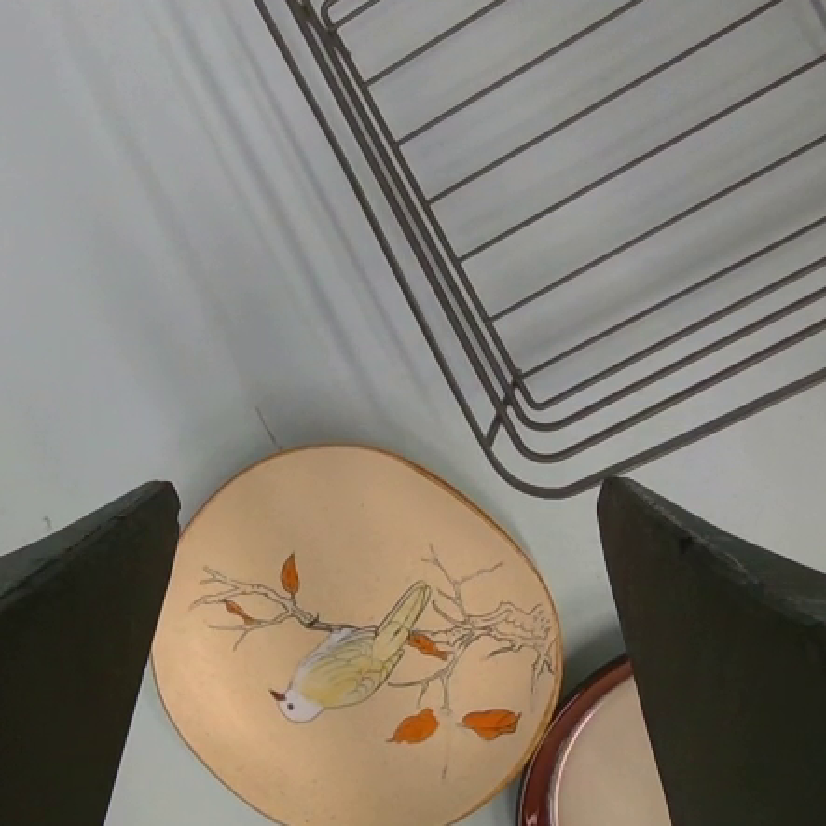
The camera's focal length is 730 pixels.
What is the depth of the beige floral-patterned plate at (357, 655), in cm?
36.1
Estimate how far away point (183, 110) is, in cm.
36.3
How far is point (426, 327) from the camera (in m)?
0.36
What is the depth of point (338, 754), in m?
0.38
